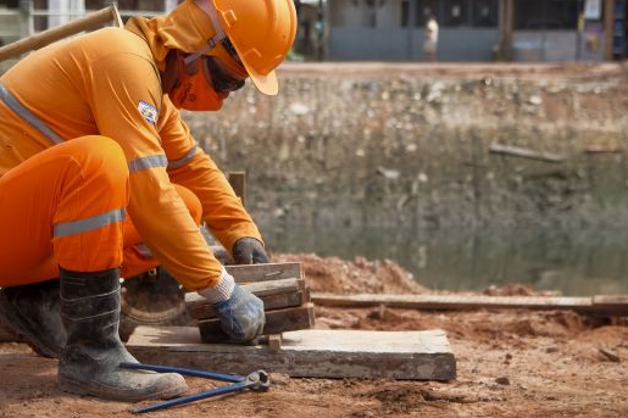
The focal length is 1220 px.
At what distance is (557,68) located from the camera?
27159 millimetres

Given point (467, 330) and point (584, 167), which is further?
point (584, 167)

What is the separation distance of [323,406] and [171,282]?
1.50 m

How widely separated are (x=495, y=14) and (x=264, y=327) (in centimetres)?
3563

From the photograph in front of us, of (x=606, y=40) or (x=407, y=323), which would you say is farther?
(x=606, y=40)

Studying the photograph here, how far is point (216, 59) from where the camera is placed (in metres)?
4.78

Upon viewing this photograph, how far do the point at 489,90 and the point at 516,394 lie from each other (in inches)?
797

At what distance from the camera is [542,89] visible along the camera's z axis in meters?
25.0

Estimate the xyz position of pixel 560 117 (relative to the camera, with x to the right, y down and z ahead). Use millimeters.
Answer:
(4864, -1807, 24184)

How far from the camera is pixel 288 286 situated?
5.04 m

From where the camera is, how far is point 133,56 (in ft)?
14.6

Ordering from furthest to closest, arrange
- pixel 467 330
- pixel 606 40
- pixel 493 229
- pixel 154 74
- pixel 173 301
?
1. pixel 606 40
2. pixel 493 229
3. pixel 467 330
4. pixel 173 301
5. pixel 154 74

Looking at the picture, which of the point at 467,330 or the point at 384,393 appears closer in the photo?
the point at 384,393

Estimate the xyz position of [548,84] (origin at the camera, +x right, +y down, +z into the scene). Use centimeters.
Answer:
(485, -258, 2534)

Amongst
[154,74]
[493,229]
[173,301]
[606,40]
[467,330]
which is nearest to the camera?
[154,74]

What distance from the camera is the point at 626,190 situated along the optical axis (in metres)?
22.6

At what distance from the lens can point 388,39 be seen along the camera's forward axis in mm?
39780

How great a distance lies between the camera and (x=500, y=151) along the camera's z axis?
76.3 feet

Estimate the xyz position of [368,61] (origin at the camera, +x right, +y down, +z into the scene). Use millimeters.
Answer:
(1760, -4734, 39155)

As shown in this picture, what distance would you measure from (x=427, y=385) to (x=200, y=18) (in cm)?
175

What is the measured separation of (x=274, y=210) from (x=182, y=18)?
1710 cm

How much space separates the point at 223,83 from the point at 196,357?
1114 millimetres

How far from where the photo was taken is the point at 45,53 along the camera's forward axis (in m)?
4.64
